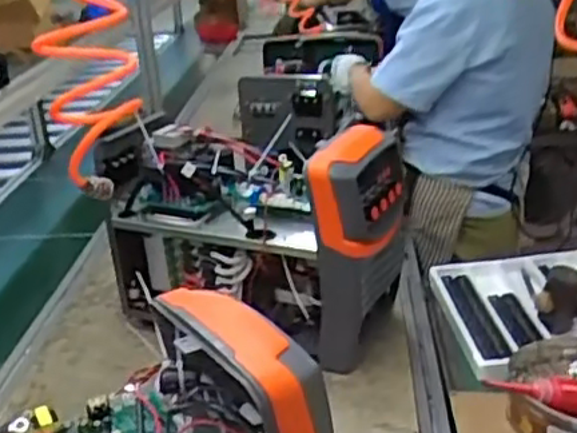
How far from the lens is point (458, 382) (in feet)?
3.66

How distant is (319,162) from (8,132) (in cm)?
153.1

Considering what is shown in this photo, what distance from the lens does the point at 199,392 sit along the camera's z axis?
2.338ft

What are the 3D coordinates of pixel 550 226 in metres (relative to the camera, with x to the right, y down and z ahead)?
(0.846, 0.032, 2.454)

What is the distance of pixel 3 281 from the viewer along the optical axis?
1.58 metres

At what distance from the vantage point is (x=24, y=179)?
206.0 cm

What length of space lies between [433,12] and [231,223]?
0.69m

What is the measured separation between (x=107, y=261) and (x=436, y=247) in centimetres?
67.2

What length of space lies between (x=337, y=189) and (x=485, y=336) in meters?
0.34

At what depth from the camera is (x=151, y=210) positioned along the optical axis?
1.26 m

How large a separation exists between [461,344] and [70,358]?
2.129 ft

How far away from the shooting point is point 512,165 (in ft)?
5.52

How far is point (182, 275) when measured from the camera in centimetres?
125.9

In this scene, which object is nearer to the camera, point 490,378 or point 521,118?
point 490,378

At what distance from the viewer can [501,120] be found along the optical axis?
157.9 cm

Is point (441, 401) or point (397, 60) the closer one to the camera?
point (441, 401)

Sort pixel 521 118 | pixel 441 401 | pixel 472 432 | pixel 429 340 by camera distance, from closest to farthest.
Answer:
pixel 472 432
pixel 441 401
pixel 429 340
pixel 521 118

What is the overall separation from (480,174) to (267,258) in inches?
24.31

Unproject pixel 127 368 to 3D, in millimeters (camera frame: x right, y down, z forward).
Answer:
(-262, 247, 1267)

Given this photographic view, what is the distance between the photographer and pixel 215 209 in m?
1.23

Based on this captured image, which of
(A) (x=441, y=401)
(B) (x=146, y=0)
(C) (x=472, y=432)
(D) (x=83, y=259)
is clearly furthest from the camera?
(B) (x=146, y=0)

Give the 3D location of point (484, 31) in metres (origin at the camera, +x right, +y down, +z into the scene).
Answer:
(0.406, -0.384, 1.586)
